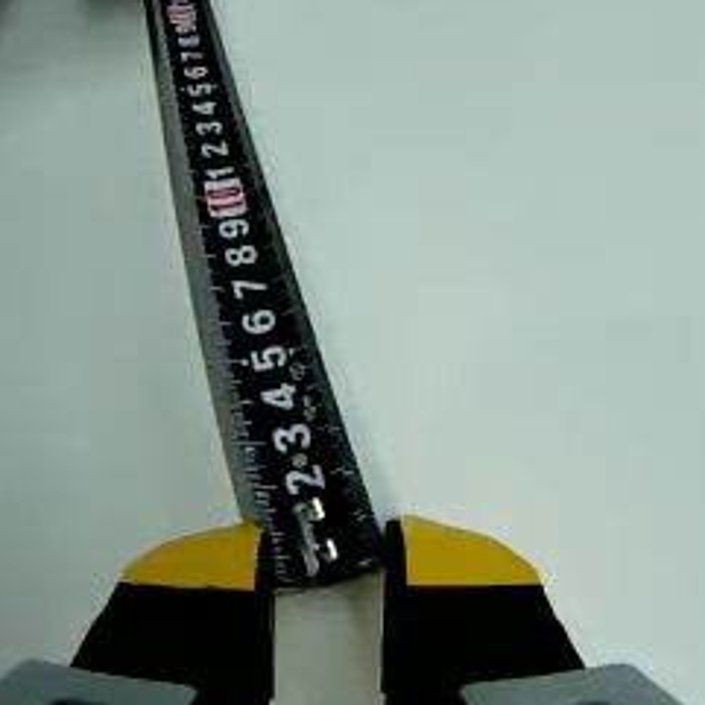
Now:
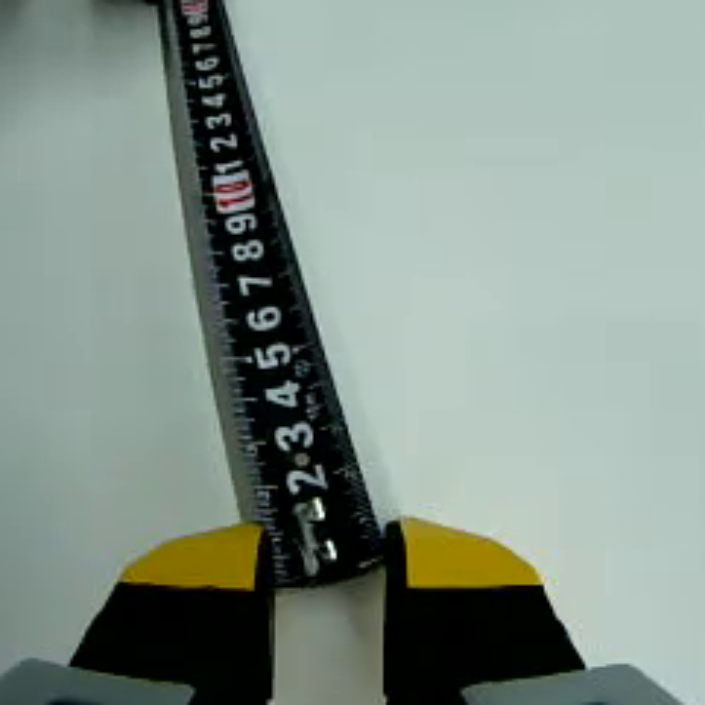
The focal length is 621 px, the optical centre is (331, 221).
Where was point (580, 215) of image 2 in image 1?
[563, 190]
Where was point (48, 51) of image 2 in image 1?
[42, 50]
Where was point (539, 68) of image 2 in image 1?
[520, 53]
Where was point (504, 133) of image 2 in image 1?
[487, 115]
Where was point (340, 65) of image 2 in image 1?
[326, 55]
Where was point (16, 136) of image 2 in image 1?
[12, 131]
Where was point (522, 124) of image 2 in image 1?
[504, 106]
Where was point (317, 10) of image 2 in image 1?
[303, 4]
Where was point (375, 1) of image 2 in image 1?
out of view
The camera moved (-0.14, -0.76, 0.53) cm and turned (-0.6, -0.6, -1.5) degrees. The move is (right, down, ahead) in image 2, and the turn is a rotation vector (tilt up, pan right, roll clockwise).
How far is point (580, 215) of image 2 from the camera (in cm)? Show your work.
Match in image 1: (563, 190)
Lens distortion: too large to triangulate
Depth ≈ 17.6 cm
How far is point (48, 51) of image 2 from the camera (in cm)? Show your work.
Match in image 1: (42, 50)
Lens distortion: too large to triangulate
Depth ≈ 22.8 cm
